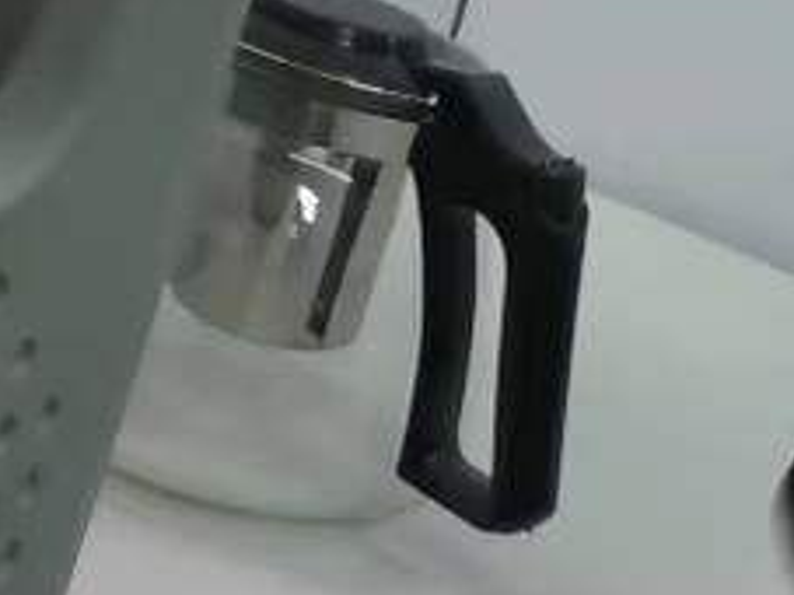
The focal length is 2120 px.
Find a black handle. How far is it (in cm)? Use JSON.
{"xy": [487, 169], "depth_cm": 48.8}
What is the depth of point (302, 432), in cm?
53.6
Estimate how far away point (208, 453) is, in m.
0.520
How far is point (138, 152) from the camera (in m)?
0.249
